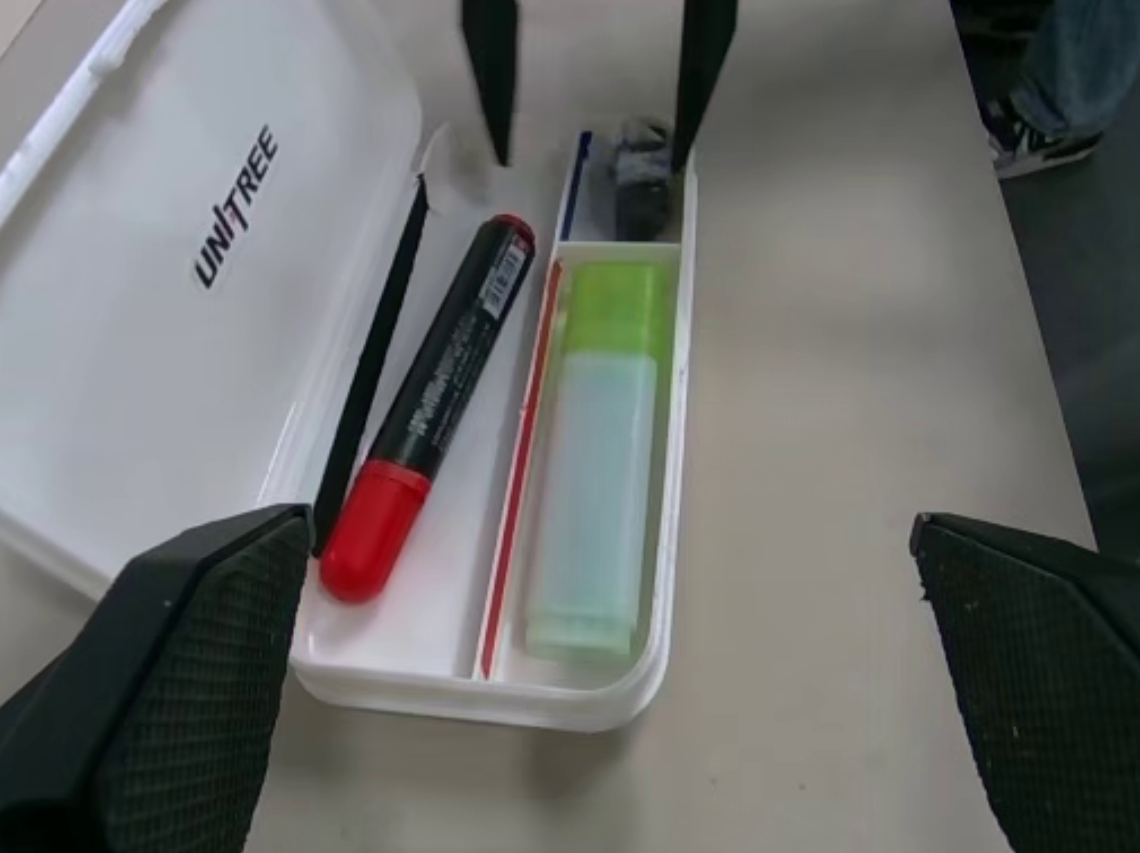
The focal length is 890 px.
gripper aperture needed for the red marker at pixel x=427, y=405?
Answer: 17 millimetres
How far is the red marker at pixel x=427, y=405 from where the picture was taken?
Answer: 223 millimetres
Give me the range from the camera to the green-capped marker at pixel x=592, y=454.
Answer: 219 millimetres
